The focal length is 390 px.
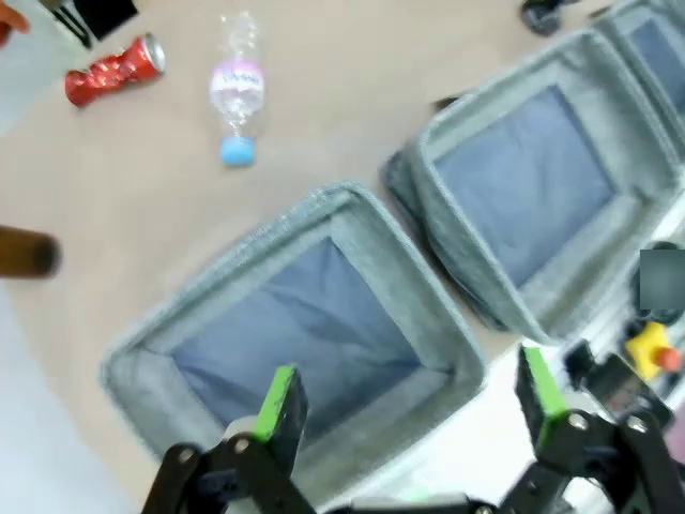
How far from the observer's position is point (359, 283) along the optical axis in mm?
376

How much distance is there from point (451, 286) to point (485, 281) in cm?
8.2

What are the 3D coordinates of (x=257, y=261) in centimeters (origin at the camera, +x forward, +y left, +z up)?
(35.6, 8.0, 0.1)

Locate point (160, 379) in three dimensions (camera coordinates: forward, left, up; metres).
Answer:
(0.344, 0.182, -0.116)

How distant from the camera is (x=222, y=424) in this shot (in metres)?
0.362

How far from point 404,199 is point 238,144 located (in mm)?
166

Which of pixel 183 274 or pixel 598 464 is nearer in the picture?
pixel 598 464

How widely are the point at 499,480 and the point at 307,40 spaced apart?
66.3 cm

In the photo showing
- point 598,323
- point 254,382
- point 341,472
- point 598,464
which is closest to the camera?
point 598,464

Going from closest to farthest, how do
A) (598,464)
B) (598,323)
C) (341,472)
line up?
1. (598,464)
2. (341,472)
3. (598,323)

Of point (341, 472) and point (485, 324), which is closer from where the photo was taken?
point (341, 472)

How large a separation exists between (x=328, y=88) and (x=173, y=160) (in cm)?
18.2

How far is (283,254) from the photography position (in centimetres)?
36.6

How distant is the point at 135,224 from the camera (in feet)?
1.217

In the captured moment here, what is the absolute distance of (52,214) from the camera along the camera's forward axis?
1.197ft

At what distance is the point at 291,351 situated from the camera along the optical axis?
0.370 meters

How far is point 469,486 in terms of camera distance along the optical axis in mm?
498

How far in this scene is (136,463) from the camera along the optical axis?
0.358 metres

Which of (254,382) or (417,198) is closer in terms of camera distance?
(417,198)

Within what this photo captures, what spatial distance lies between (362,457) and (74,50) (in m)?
1.695

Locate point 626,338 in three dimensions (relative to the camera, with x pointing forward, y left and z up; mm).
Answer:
(538, -493, -132)

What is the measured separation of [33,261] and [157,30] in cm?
30.9

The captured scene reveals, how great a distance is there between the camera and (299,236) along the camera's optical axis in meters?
0.364
